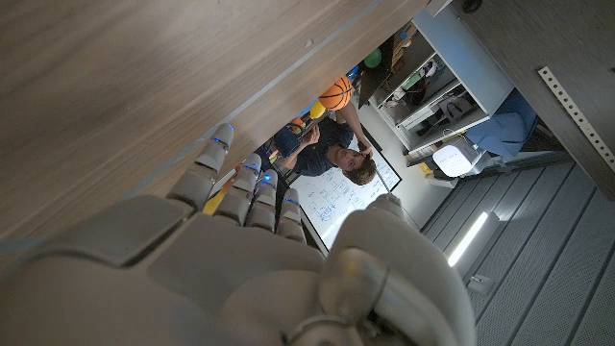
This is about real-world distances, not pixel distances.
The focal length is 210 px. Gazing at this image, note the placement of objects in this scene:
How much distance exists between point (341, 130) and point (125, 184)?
129.4cm

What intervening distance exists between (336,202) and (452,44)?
4.978ft

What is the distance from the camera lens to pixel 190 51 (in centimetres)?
18.9

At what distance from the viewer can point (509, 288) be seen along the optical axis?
4.598 ft

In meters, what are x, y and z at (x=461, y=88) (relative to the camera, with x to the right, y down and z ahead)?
(1.390, -0.725, 1.869)

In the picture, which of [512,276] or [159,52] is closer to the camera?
[159,52]

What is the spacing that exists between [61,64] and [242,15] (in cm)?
13.9

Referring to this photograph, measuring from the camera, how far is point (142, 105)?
0.643ft

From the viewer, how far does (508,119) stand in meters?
1.645

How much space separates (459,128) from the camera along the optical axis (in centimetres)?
189.4

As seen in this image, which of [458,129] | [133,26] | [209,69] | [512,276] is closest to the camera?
[133,26]

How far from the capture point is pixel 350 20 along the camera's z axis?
0.389m

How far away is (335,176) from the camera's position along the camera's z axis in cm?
215.3

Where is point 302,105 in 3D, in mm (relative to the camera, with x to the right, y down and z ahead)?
(-3, -185, 585)

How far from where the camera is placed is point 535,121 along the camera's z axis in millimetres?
1691

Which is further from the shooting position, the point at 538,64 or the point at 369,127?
the point at 369,127

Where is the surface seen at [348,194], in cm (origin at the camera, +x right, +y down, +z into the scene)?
(45.7, 15.4, 215.9)

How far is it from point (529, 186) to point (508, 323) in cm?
130.3

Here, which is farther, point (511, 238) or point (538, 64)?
point (511, 238)

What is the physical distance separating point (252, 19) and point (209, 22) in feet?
0.163

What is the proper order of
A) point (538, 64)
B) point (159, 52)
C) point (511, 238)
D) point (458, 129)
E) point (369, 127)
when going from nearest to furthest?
point (159, 52), point (538, 64), point (511, 238), point (458, 129), point (369, 127)

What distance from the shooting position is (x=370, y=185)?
223.7cm

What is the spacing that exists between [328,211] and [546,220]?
64.79 inches
